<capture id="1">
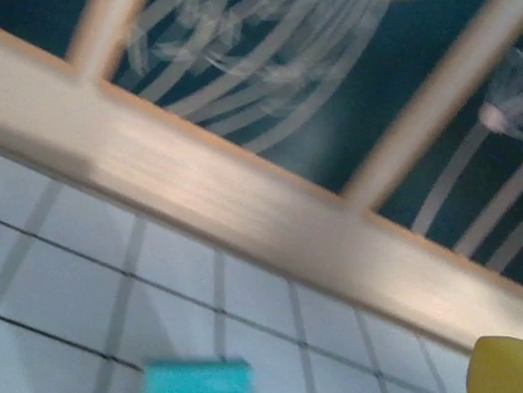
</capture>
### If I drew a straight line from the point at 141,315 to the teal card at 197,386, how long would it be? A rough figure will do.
0.13 meters.

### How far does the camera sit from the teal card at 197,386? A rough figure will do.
0.33 meters.

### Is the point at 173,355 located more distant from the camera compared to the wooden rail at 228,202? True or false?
False.

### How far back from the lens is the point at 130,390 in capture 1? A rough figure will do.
0.38 meters.

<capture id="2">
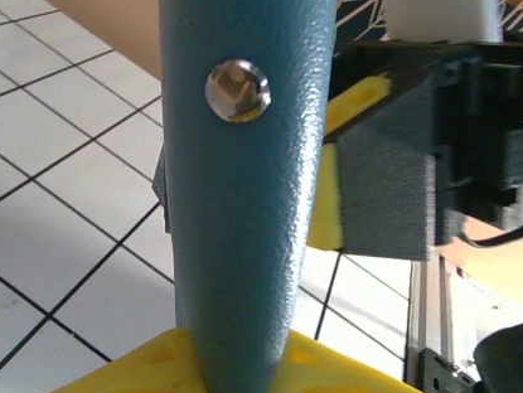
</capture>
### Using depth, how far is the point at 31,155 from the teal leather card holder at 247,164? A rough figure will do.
0.46 meters.

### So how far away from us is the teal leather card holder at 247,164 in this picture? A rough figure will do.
0.05 meters.

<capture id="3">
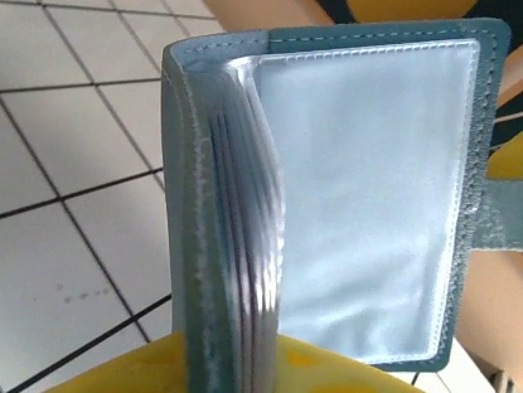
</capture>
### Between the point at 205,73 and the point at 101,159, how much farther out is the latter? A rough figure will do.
0.30 meters.

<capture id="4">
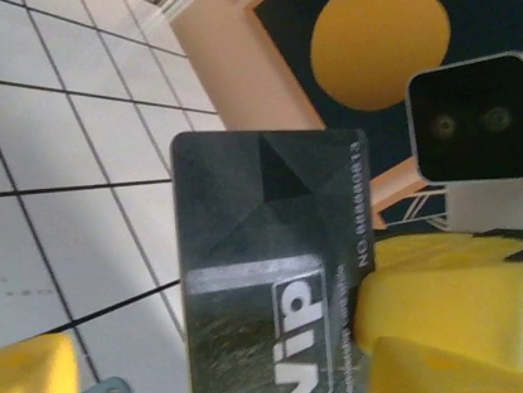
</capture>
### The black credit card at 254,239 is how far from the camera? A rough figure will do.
0.09 meters.

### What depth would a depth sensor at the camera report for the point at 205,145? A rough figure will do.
0.09 meters.

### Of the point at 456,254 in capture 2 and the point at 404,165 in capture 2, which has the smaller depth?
The point at 404,165 in capture 2.

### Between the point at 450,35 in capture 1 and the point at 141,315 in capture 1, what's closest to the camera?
The point at 141,315 in capture 1.

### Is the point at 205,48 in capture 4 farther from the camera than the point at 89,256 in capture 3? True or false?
True.

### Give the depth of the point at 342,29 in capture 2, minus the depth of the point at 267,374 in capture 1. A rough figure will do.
0.17 meters.

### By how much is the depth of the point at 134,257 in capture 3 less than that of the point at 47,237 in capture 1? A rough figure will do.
0.09 meters.

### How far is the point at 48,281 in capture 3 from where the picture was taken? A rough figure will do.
0.31 meters.

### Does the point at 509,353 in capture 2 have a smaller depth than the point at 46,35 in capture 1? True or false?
True.

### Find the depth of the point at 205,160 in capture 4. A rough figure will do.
0.09 meters.

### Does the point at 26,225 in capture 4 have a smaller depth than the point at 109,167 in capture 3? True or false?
True.

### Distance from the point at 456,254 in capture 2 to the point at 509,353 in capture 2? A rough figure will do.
0.34 meters.

